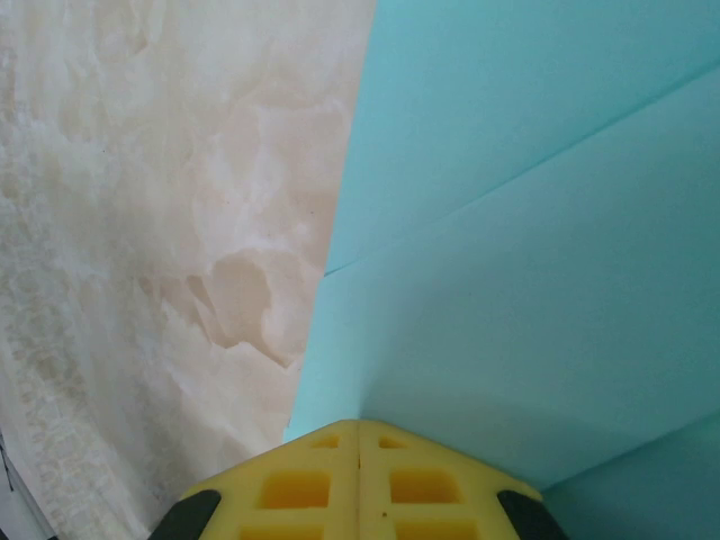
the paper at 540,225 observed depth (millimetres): 59
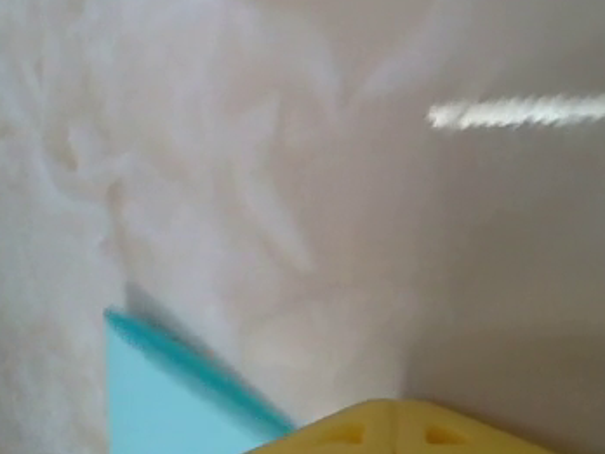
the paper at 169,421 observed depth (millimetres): 140
